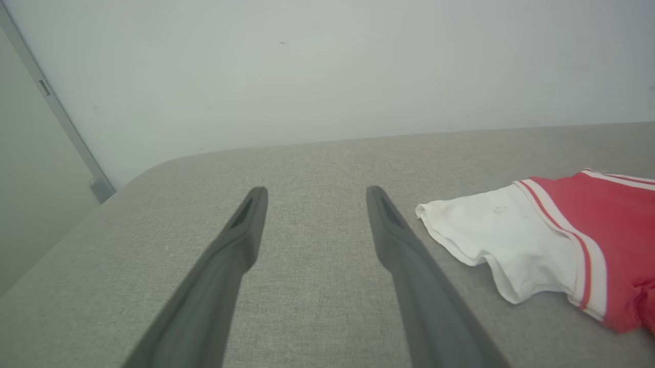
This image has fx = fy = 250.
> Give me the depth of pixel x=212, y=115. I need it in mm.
619 mm
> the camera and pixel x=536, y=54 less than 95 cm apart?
yes
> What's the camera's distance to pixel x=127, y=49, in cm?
54.2 cm
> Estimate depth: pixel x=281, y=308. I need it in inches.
7.7 in
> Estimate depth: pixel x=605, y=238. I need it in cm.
19.2 cm
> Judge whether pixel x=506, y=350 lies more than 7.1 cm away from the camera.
yes
